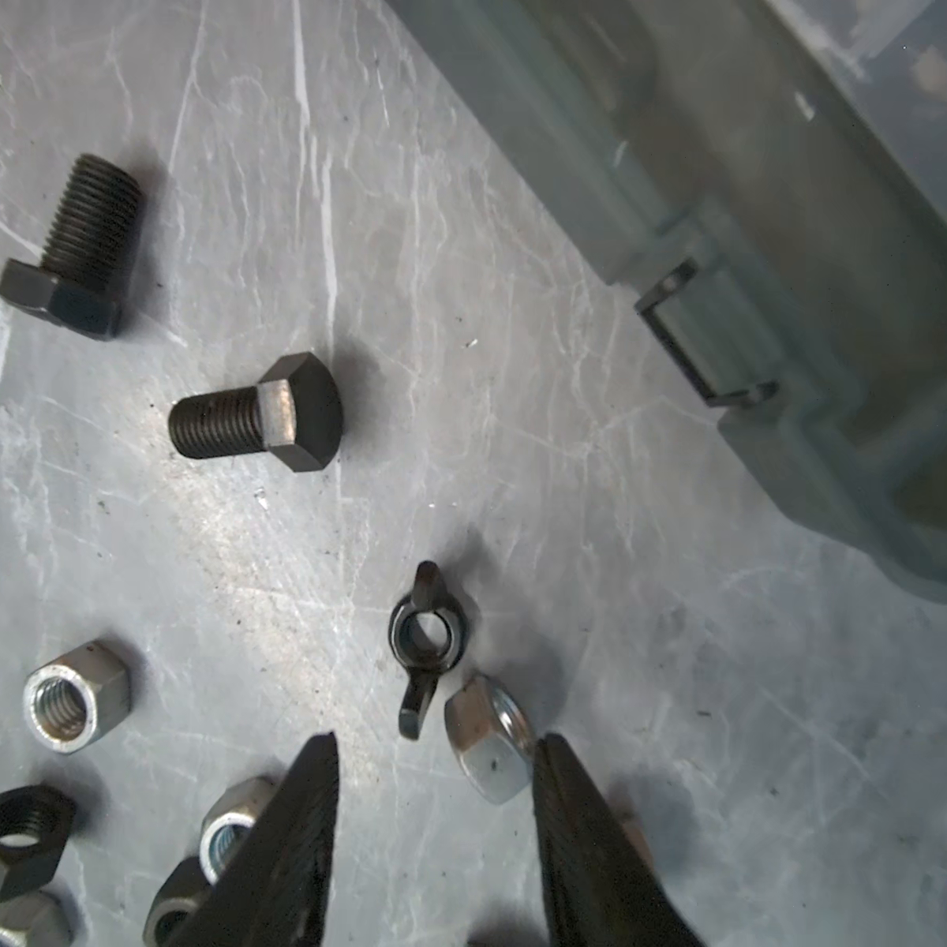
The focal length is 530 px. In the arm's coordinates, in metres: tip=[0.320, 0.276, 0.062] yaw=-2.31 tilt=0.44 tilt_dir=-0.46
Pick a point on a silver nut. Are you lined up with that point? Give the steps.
Silver nut: pixel (486, 750)
Spot straight below the gripper: (450, 663)
Error right in the picture: about 0.009 m
Error up in the picture: about -0.012 m
Picture right, in the arm's axes = (cos(yaw), sin(yaw)) = (cos(-2.31), sin(-2.31)) = (-0.674, -0.739)
Picture up, in the arm's axes = (-sin(yaw), cos(yaw)) = (0.739, -0.674)
Move = error right * picture right + error up * picture up = 0.009 * (-0.674, -0.739) + (-0.012) * (0.739, -0.674) = (-0.015, 0.001) m
Goal = tip + move = (0.320, 0.276) + (-0.015, 0.001) = (0.305, 0.277) m
Length of the move = sqrt((-0.015)^2 + 0.001^2) = 0.015 m
Lined up (within 0.02 m)? 0.015 < 0.02, so yes
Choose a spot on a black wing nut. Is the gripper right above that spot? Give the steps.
Black wing nut: pixel (423, 636)
Spot straight below the gripper: (450, 663)
Error right in the picture: about -0.008 m
Error up in the picture: about 0.005 m
Picture right, in the arm's axes = (cos(yaw), sin(yaw)) = (cos(-2.31), sin(-2.31)) = (-0.674, -0.739)
Picture up, in the arm's axes = (-sin(yaw), cos(yaw)) = (0.739, -0.674)
Move = error right * picture right + error up * picture up = -0.008 * (-0.674, -0.739) + 0.005 * (0.739, -0.674) = (0.009, 0.003) m
Goal = tip + move = (0.320, 0.276) + (0.009, 0.003) = (0.329, 0.279) m
Length of the move = sqrt(0.009^2 + 0.003^2) = 0.009 m
Lined up (within 0.02 m)? 0.009 < 0.02, so yes
